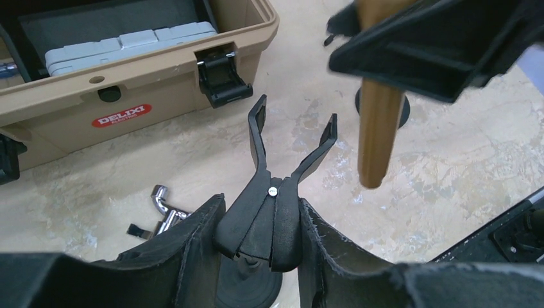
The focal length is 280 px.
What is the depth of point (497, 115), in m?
0.587
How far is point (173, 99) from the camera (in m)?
0.396
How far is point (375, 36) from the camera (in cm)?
15.6
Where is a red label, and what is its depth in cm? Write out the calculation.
Location: (136, 111)
Edge pixels: (93, 125), (151, 106)
Size in the image = √((151 - 93)² + (125 - 106)²) = 61 px
Real size ≈ 7.9 cm
Distance from the camera = focal length · real size / size in the image = 280 · 7.9 / 61 = 36.3 cm
